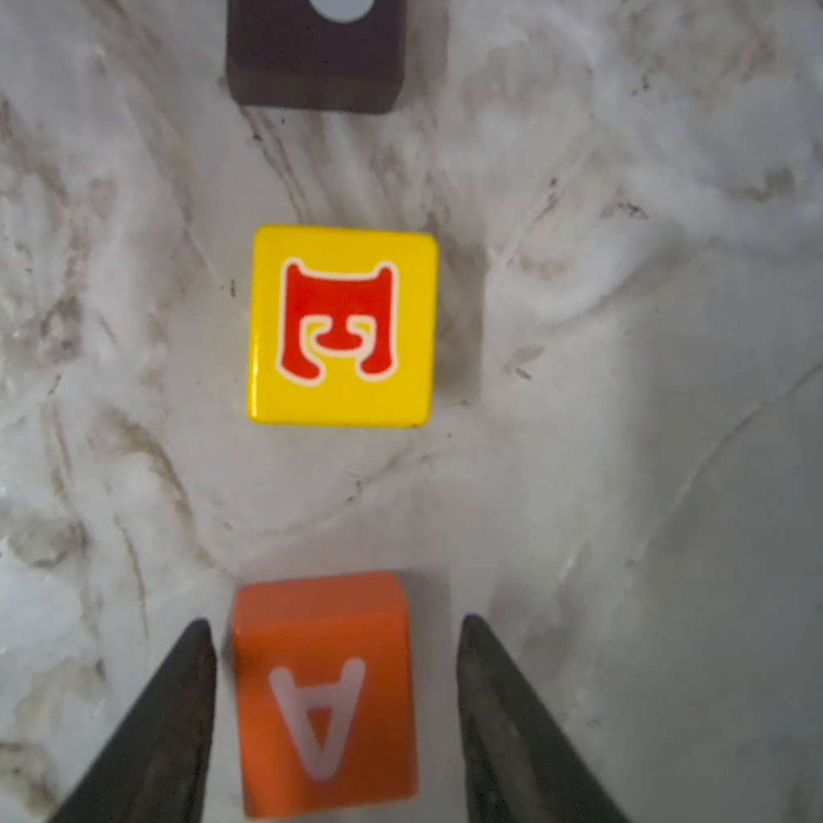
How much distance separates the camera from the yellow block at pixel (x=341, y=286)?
0.084 m.
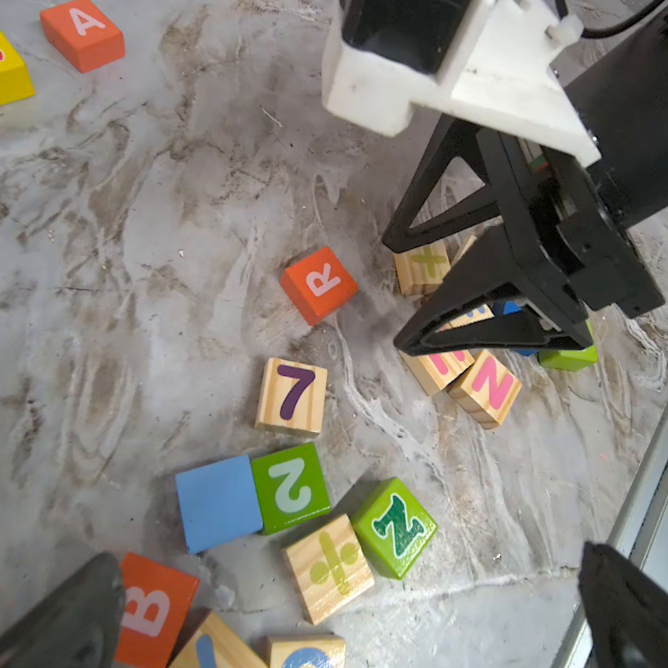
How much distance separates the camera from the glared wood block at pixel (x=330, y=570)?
0.191 m.
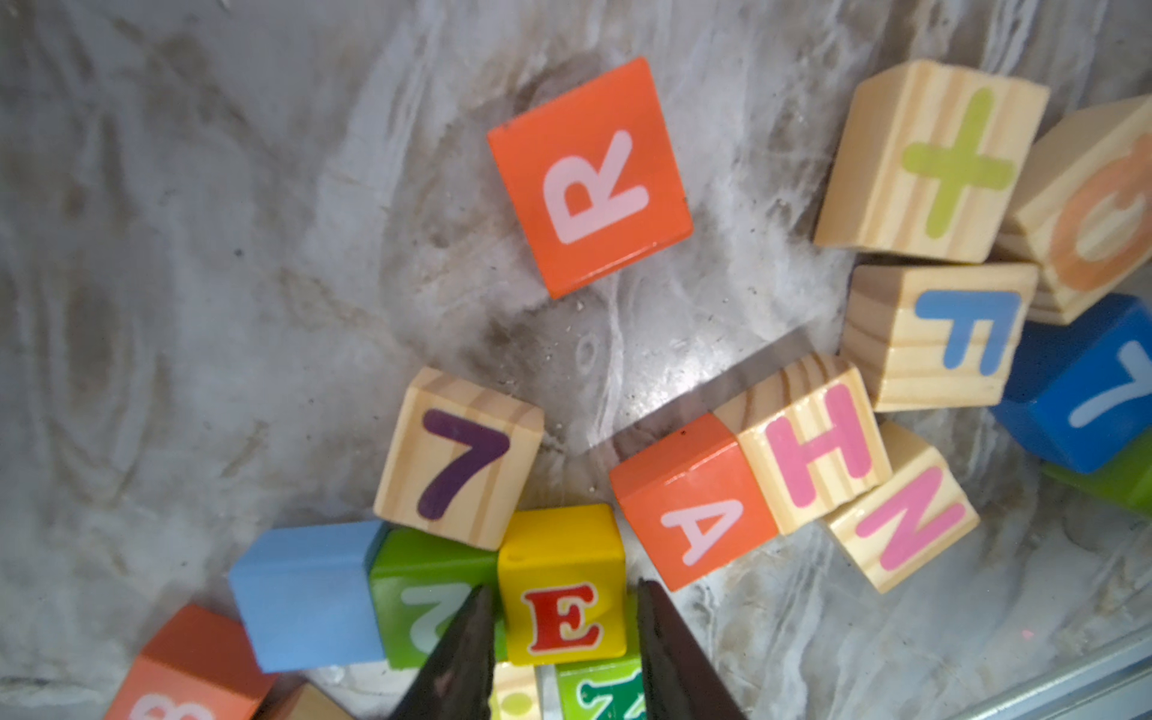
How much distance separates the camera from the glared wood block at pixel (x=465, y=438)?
0.085 m.
